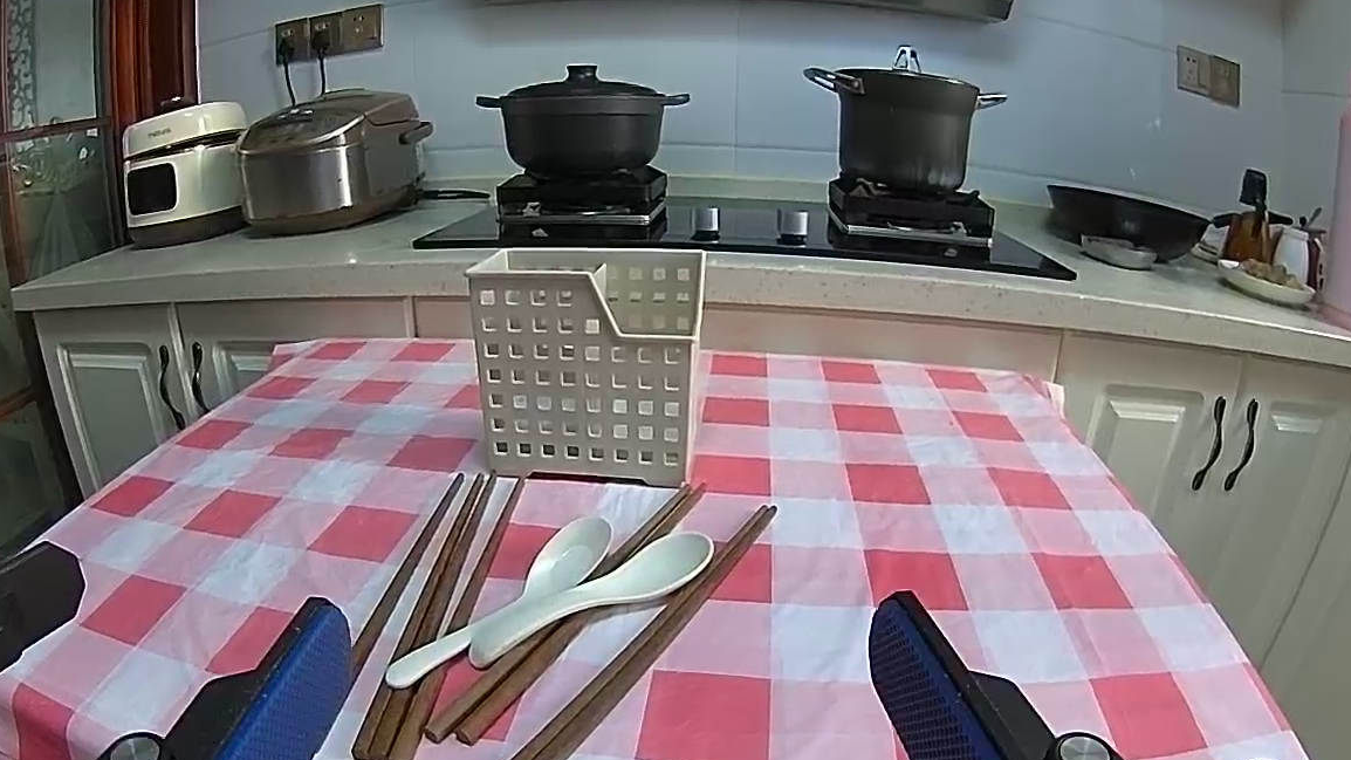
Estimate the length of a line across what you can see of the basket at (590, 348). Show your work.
Actual size ≈ 14.6 cm
Edges: (477, 366), (695, 369)
Apparent size = sqrt((695 - 477)^2 + (369 - 366)^2) = 218 px
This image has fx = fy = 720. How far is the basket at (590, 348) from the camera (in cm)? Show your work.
Distance from the camera = focal length * actual size / apparent size = 720 * 14.6 / 218 = 48.2 cm
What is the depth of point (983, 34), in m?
1.05
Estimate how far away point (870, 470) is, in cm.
51.0
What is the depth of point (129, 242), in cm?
132.8
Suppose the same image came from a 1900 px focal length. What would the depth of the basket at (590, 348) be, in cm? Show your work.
Distance from the camera = focal length * actual size / apparent size = 1900 * 14.6 / 218 = 127.2 cm
